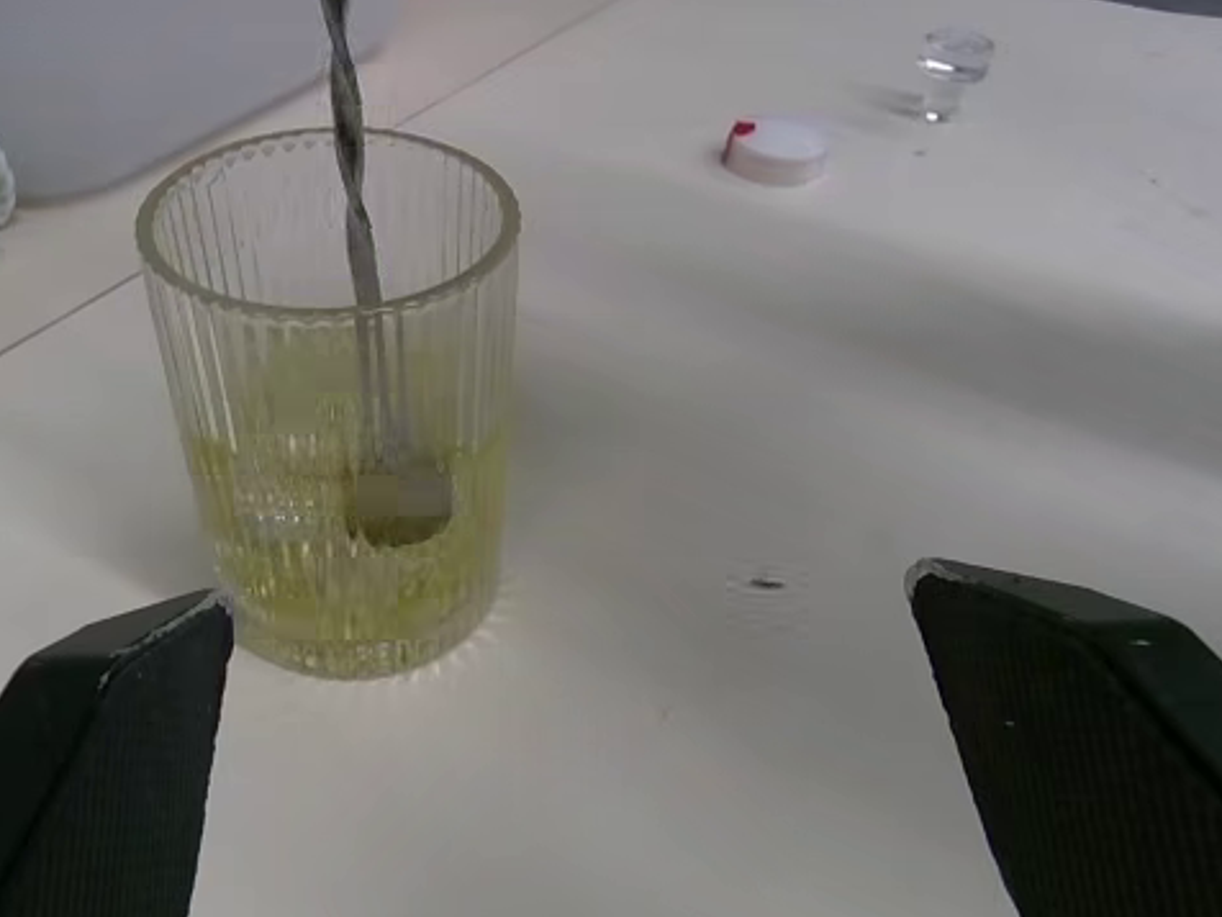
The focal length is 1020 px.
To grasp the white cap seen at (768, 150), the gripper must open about 1.5 inches.
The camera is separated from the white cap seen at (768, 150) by 15.0 inches.
